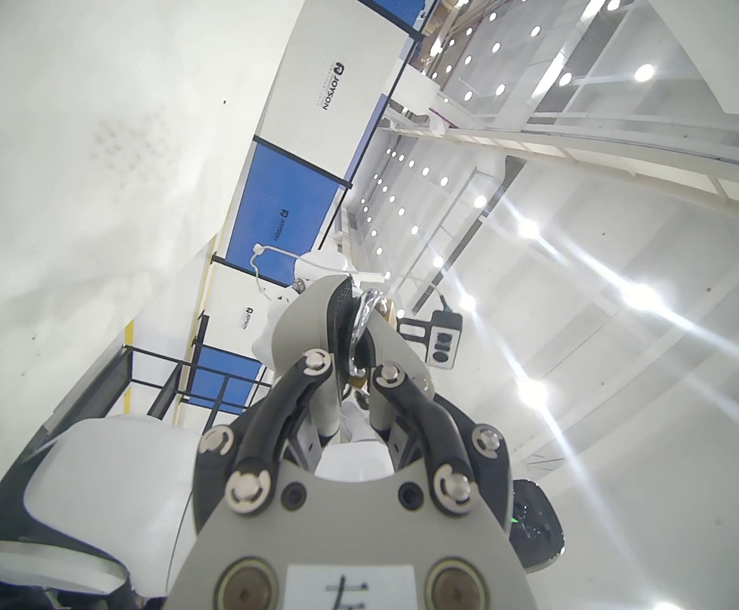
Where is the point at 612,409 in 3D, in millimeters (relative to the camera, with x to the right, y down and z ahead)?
(5332, 2187, 5514)

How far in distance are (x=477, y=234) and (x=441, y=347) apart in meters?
10.129

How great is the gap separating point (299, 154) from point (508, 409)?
28.134 feet

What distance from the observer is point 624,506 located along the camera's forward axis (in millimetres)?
4796

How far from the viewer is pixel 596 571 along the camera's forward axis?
492.0cm

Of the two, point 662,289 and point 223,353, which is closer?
point 223,353

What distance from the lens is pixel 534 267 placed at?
771.3 centimetres

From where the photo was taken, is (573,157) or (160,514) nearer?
(160,514)

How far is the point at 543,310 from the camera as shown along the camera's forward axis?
739.8 centimetres

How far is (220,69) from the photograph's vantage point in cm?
29.0

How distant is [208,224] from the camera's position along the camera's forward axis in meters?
0.508

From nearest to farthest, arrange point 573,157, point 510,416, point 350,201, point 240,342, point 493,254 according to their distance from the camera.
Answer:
1. point 240,342
2. point 573,157
3. point 510,416
4. point 493,254
5. point 350,201

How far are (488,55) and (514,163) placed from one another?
12.926 ft

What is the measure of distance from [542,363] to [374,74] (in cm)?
778.3

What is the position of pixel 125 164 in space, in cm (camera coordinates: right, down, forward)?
(-18.7, -11.3, 20.9)

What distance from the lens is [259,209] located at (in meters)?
2.993

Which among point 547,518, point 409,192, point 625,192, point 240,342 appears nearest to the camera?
point 547,518

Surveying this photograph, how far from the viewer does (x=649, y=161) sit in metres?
4.247

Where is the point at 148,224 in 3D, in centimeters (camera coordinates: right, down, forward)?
(-22.7, -8.7, 28.7)

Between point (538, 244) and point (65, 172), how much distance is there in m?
9.342

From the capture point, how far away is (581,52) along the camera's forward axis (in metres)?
5.945

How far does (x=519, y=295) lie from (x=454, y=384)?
3.618m

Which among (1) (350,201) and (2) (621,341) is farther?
(1) (350,201)
